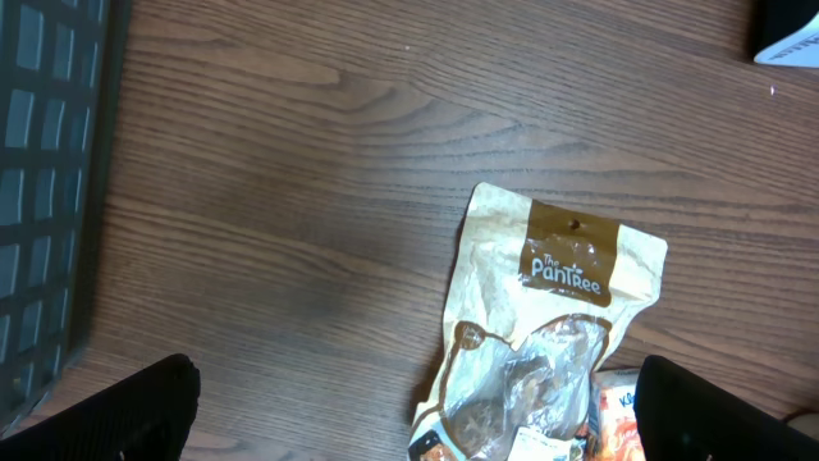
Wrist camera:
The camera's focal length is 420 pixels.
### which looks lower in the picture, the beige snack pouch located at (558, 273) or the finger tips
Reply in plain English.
The finger tips are lower in the picture.

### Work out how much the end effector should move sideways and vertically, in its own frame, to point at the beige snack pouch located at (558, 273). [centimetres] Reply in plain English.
In the gripper's frame, pointing the fingers straight at the beige snack pouch located at (558, 273) calls for a shift of 10.4 centimetres right and 8.1 centimetres down.

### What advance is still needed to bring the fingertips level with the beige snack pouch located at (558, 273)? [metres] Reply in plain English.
To be level with the beige snack pouch located at (558, 273), the gripper must still advance 0.177 metres.

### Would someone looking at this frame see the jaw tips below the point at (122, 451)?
No.

